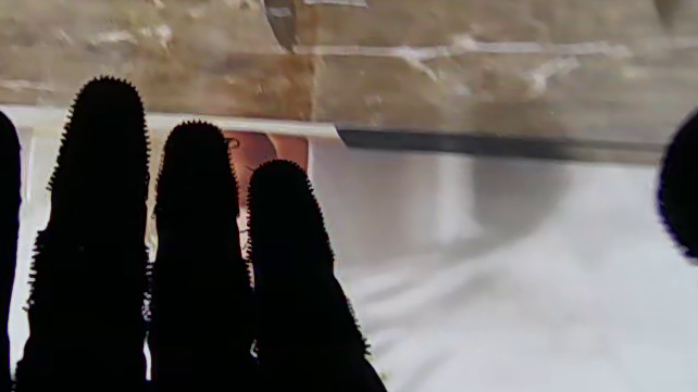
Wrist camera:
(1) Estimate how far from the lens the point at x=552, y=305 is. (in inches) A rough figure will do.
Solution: 22 in or so.
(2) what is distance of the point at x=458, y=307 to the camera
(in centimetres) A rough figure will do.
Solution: Approximately 56 cm.
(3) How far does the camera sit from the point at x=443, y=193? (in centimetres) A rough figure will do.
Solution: It's 57 cm away.
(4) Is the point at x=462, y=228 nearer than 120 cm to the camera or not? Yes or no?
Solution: Yes.
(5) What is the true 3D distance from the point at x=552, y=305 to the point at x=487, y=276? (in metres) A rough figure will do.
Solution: Close to 0.06 m.
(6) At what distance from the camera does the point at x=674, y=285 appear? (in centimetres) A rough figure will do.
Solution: About 58 cm from the camera.
